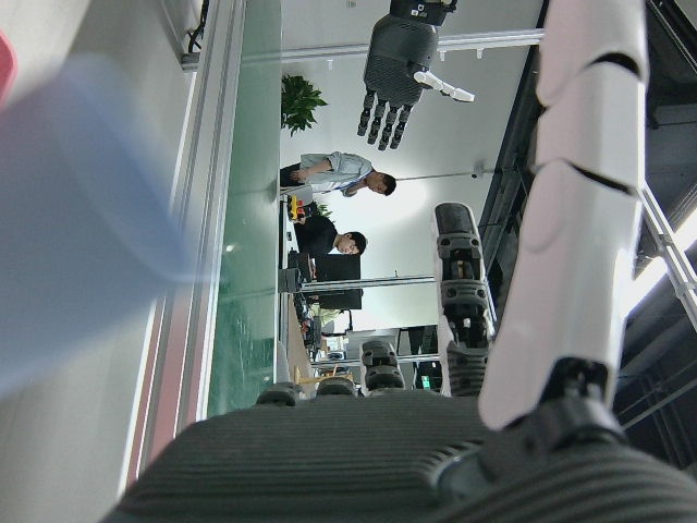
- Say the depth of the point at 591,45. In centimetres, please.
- About 8.9 centimetres.
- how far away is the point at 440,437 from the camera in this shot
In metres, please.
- About 0.088 metres.
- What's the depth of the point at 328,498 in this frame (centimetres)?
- About 7.7 centimetres.
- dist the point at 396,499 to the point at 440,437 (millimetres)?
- About 15 millimetres.
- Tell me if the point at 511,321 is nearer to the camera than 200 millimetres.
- Yep.
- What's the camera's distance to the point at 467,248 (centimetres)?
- About 20.6 centimetres.
